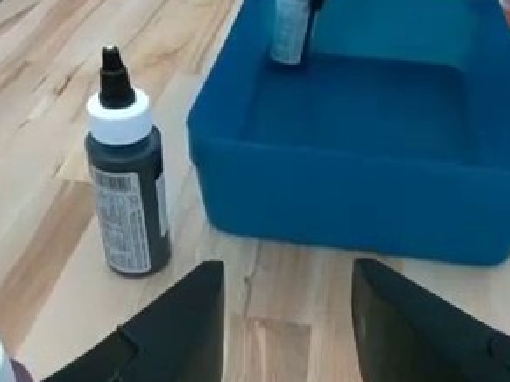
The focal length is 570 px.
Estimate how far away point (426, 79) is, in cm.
46.1
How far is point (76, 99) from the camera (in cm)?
43.8
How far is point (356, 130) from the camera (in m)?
0.405
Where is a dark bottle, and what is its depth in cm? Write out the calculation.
Pixel: (125, 139)
Endpoints: (89, 164), (162, 157)
Size in pixels = sqrt((162 - 89)^2 + (164 - 157)^2) = 73 px
True size: about 3.3 cm
Depth = focal length * true size / size in pixels = 570 * 3.3 / 73 = 25.8 cm
